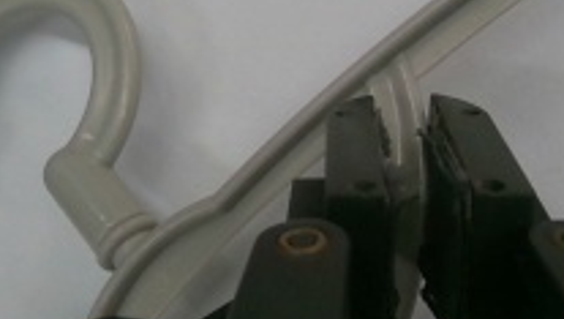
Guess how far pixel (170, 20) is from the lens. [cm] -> 15.0
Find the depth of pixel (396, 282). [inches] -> 3.6
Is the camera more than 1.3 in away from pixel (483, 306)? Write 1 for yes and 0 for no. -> 1
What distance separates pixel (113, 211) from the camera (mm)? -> 110
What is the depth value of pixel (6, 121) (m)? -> 0.157
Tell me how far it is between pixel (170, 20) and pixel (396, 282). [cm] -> 9.1
